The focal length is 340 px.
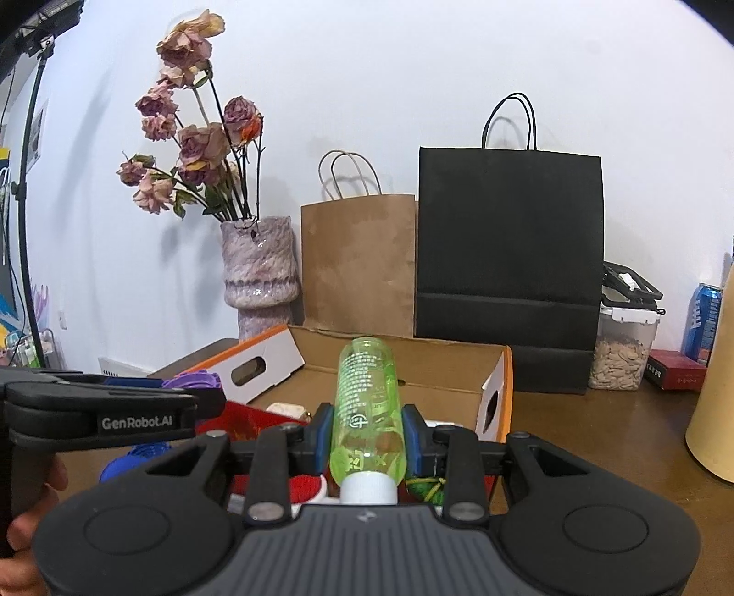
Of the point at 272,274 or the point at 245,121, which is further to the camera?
the point at 272,274

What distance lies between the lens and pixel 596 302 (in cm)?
37.5

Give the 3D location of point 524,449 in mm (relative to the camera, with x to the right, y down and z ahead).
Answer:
(41, 32, 80)

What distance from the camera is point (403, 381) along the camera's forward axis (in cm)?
47.4

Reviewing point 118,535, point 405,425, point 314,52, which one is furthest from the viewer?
point 314,52

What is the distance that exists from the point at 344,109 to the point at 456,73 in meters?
0.209

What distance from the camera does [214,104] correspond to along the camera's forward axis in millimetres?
579

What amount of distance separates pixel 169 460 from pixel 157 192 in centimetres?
53.6

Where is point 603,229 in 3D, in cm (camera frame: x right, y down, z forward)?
(30.0, -13.1, 34.7)

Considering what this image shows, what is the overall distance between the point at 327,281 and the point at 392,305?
0.120m

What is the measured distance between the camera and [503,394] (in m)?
0.297

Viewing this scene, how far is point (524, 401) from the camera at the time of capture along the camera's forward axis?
0.411 meters

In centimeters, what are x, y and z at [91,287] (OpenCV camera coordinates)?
(-100.1, -15.7, 91.9)

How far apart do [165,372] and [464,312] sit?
0.499m

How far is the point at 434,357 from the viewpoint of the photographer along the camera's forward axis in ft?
1.468

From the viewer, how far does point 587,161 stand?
33.2 centimetres

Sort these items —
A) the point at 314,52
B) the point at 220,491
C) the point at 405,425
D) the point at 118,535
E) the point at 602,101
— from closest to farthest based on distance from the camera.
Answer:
the point at 118,535 < the point at 220,491 < the point at 405,425 < the point at 602,101 < the point at 314,52

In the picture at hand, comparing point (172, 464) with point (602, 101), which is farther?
point (602, 101)

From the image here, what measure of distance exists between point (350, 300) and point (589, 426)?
15.38 inches

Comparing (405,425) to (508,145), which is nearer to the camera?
(405,425)

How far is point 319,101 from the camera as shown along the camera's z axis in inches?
20.56

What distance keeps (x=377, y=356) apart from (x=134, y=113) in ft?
3.483

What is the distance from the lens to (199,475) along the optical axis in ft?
0.211
